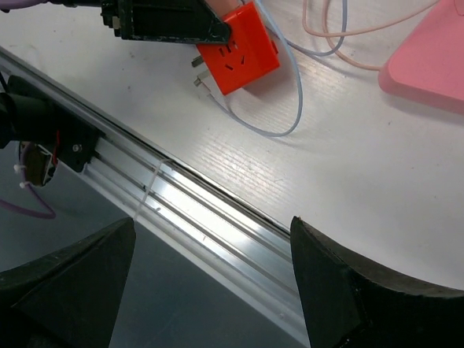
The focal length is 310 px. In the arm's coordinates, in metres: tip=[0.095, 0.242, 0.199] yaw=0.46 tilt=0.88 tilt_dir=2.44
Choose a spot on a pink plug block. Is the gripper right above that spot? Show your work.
Pink plug block: pixel (425, 72)
Where the gripper would land: (298, 190)
Error right in the image ≈ 0.103 m
Error up in the image ≈ 0.097 m
Image right, in the arm's axes = (cos(yaw), sin(yaw)) = (cos(0.46), sin(0.46)) = (0.896, 0.444)
Image up, in the arm's axes = (-sin(yaw), cos(yaw)) = (-0.444, 0.896)
Move = error right × image right + error up × image up = 0.103 × (0.896, 0.444) + 0.097 × (-0.444, 0.896) = (0.049, 0.133) m
New position = tip + move = (0.095, 0.242) + (0.049, 0.133) = (0.144, 0.375) m
Distance to move = √(0.049² + 0.133²) = 0.142 m
Lined up (within 0.02 m)? 0.142 ≥ 0.02, so no
